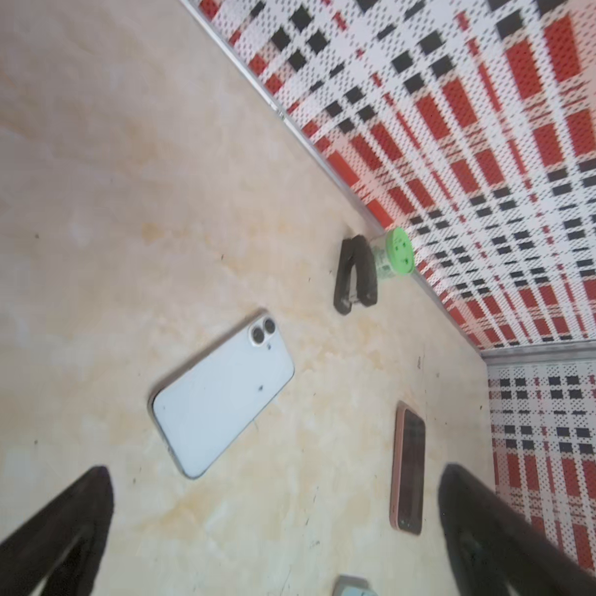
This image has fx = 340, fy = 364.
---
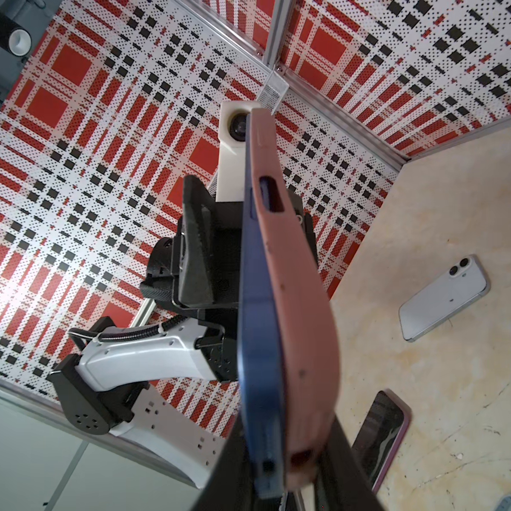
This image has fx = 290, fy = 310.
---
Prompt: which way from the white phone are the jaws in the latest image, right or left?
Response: Left

